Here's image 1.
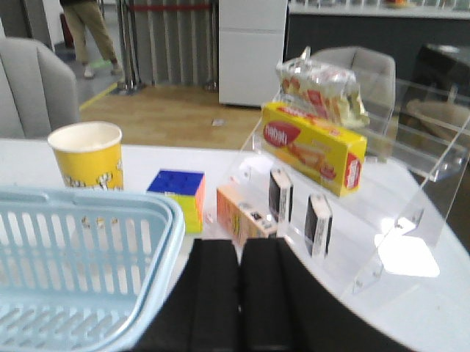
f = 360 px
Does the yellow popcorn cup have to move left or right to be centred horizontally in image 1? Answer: right
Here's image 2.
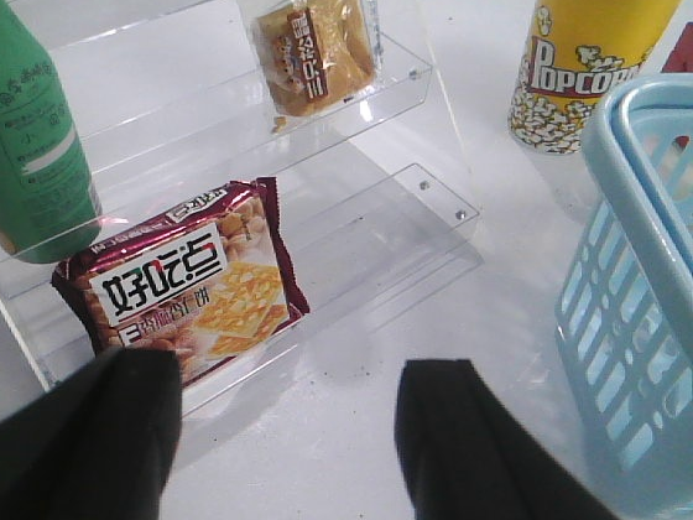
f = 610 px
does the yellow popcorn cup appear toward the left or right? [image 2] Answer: right
